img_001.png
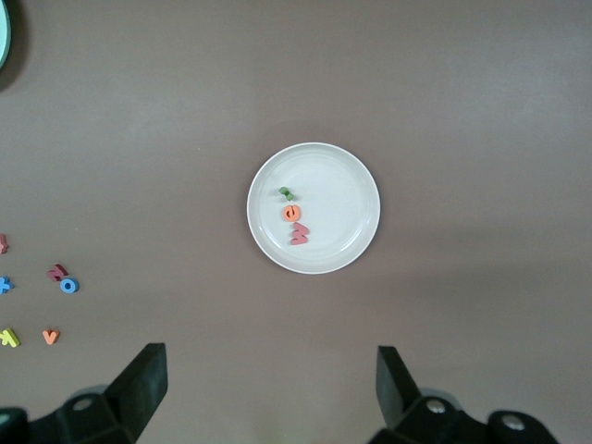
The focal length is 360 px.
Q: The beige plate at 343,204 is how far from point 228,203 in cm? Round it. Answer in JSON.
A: {"estimate_cm": 18}
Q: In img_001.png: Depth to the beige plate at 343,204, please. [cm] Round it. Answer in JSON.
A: {"estimate_cm": 55}
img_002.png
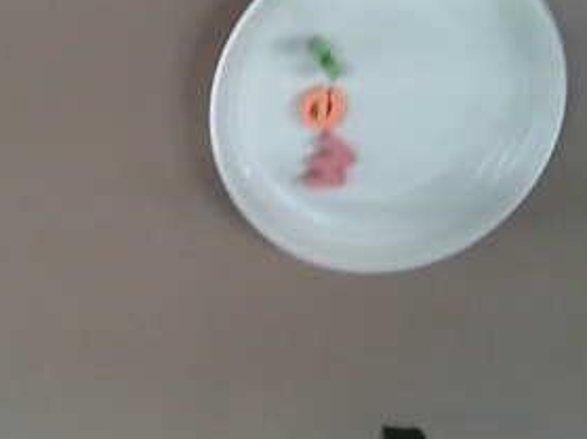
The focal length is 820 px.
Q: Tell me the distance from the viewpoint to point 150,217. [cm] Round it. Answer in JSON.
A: {"estimate_cm": 49}
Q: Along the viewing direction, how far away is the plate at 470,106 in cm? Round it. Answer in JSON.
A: {"estimate_cm": 48}
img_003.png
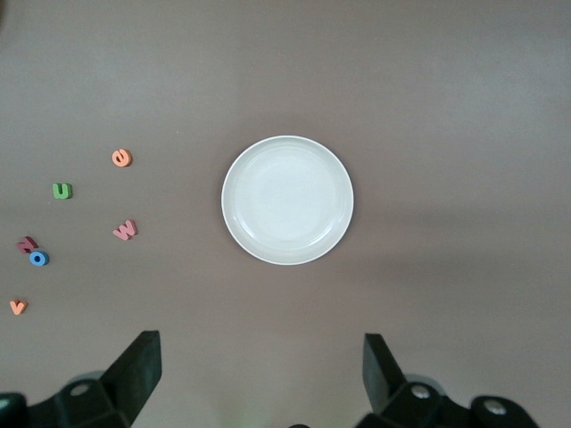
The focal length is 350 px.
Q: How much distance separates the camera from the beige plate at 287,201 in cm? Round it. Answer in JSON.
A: {"estimate_cm": 54}
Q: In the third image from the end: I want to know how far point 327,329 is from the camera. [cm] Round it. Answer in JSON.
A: {"estimate_cm": 59}
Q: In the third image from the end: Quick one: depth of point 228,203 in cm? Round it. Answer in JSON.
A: {"estimate_cm": 56}
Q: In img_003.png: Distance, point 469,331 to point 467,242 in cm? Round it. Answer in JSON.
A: {"estimate_cm": 16}
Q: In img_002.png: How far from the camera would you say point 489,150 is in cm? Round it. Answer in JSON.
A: {"estimate_cm": 49}
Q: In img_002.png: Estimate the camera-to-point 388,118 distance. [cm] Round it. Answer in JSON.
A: {"estimate_cm": 48}
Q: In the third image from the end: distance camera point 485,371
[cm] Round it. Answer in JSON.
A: {"estimate_cm": 60}
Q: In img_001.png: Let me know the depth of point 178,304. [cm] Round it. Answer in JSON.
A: {"estimate_cm": 59}
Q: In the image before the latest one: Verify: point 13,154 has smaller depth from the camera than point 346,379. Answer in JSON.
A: {"estimate": true}
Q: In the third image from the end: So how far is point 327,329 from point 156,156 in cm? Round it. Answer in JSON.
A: {"estimate_cm": 39}
